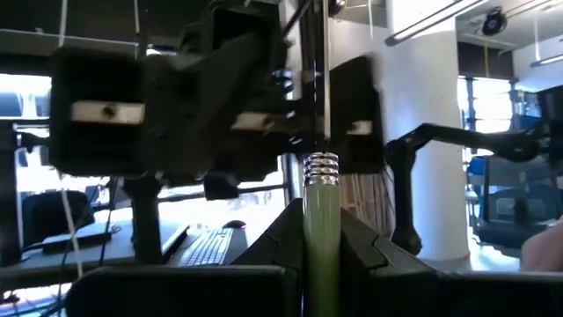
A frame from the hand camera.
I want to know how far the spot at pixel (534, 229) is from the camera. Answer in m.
roughly 2.18 m
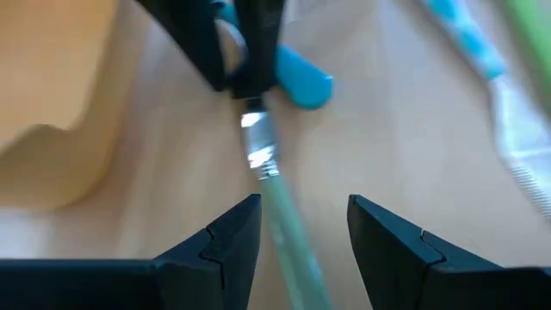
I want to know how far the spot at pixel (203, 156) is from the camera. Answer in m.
roughly 0.15 m
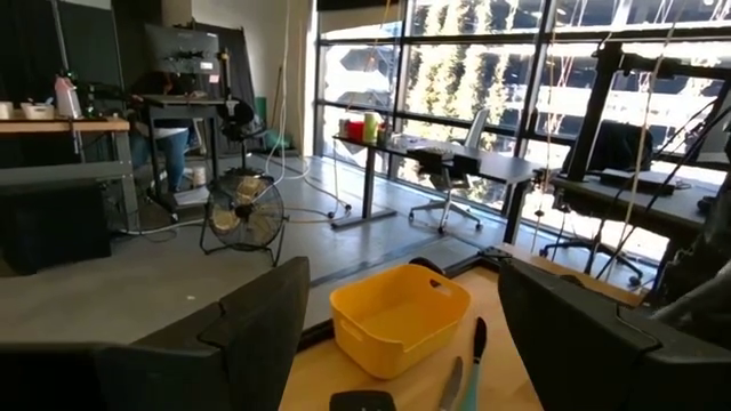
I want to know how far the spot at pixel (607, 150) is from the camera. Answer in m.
roughly 2.54 m
